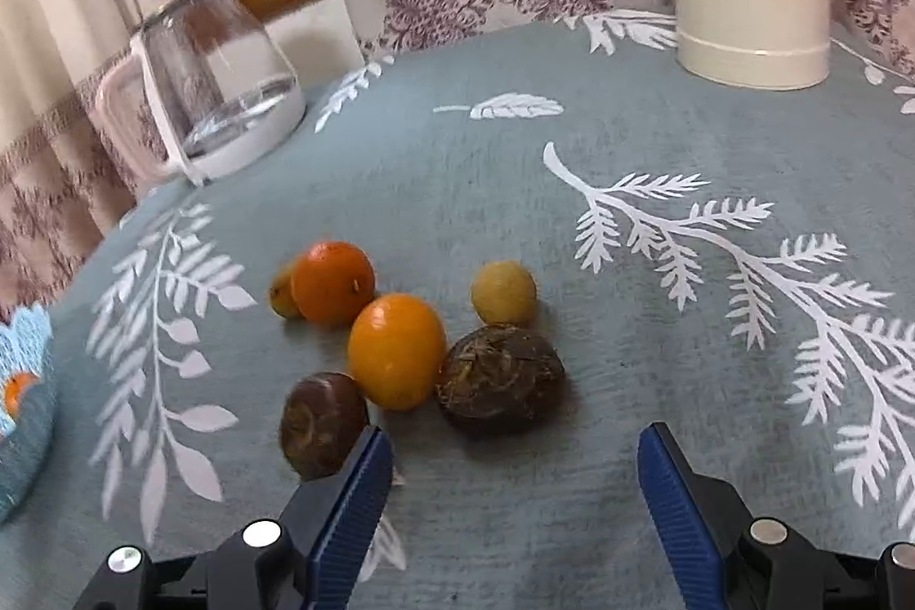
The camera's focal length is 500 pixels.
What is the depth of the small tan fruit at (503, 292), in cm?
18.9
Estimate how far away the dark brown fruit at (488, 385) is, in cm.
16.5
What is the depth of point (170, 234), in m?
0.355
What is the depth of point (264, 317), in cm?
24.6
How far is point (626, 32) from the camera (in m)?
0.405
